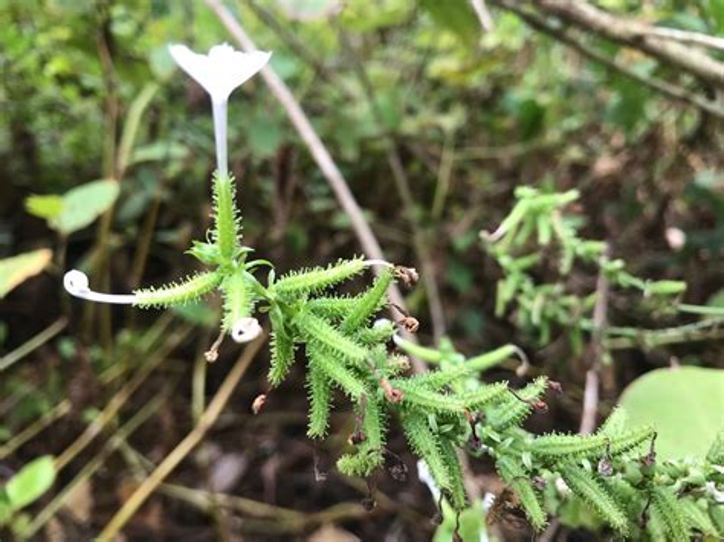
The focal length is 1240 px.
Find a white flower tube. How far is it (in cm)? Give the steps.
Pixel: (220, 81)
Edges: (217, 46), (225, 173)
Size in the image = sqrt((225 - 217)**2 + (173 - 46)**2) = 127 px
Physical size ~ 1.8 cm
Distance from the camera = focal length * physical size / size in the image = 1240 * 1.8 / 127 = 17.6 cm
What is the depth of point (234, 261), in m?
0.171
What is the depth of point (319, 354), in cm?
17.0
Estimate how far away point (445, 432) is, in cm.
17.8
